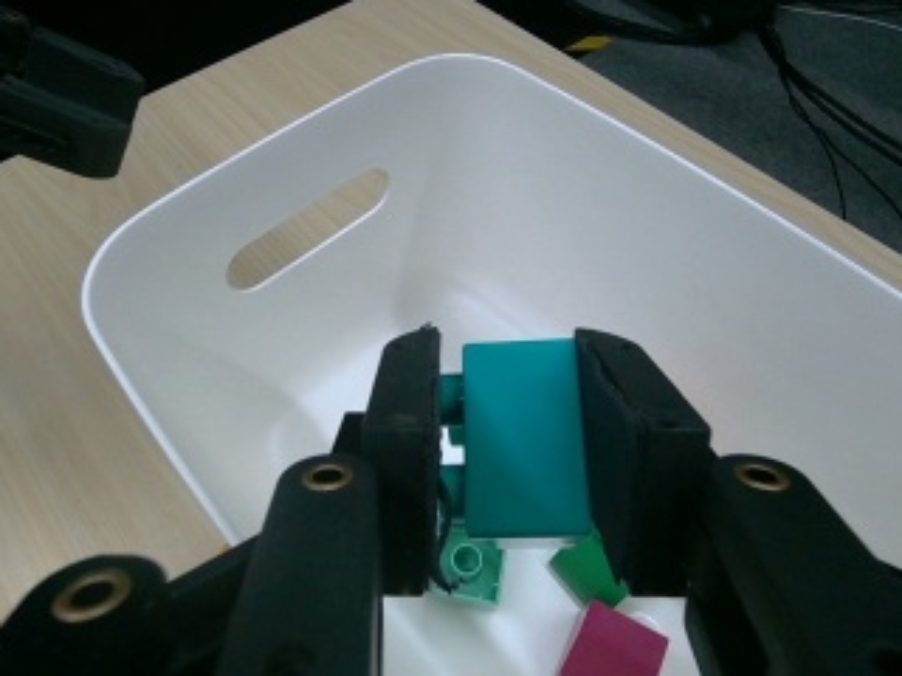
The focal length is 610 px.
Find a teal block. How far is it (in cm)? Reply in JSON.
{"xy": [522, 407], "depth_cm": 9.6}
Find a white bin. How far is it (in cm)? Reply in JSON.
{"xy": [542, 229], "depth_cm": 28.5}
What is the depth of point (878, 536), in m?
0.218
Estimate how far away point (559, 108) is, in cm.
23.5
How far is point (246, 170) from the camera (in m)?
0.216
